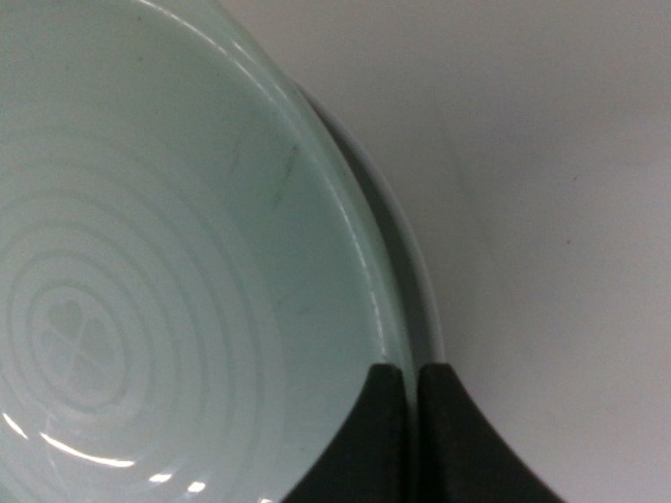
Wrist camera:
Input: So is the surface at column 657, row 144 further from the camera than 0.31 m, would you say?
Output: No.
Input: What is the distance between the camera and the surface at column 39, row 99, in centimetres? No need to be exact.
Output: ~15 cm.
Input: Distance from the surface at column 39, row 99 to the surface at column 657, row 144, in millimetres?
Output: ~144 mm.
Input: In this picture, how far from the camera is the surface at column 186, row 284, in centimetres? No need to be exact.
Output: ~15 cm.
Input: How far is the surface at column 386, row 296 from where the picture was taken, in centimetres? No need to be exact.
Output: ~15 cm.
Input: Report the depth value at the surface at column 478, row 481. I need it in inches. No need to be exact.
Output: ~3 in.
